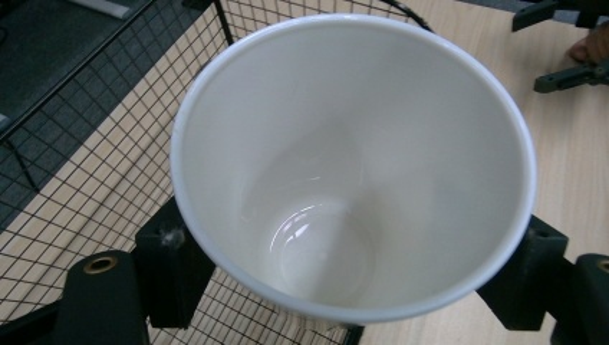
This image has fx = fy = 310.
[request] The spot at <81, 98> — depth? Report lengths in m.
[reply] 1.096 m
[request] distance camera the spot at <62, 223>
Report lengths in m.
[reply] 0.311 m
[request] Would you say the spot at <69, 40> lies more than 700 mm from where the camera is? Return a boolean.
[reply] true
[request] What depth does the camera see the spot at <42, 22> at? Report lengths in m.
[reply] 1.427 m
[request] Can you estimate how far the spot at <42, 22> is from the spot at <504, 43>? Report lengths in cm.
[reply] 186.7 cm
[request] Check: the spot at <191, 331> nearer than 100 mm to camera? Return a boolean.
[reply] false
